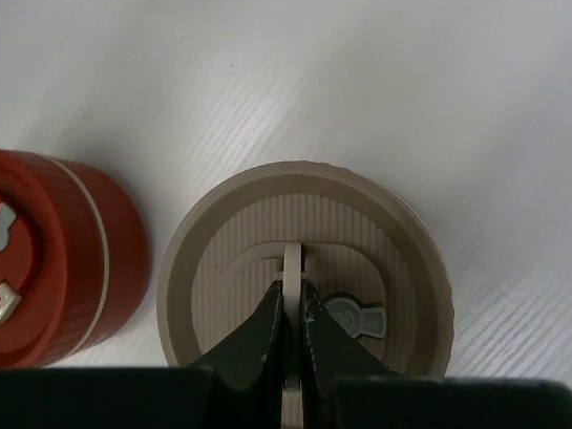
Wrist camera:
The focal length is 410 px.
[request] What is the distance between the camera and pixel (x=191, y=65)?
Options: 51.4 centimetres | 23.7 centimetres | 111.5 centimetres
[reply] 23.7 centimetres
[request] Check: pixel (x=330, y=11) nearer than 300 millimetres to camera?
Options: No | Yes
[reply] Yes
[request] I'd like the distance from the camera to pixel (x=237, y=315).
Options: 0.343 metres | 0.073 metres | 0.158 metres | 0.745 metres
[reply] 0.158 metres
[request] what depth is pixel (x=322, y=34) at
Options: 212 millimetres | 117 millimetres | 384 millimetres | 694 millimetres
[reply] 212 millimetres
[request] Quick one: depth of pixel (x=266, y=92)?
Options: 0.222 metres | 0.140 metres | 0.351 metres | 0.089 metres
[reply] 0.222 metres
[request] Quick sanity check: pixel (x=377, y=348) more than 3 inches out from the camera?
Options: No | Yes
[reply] Yes
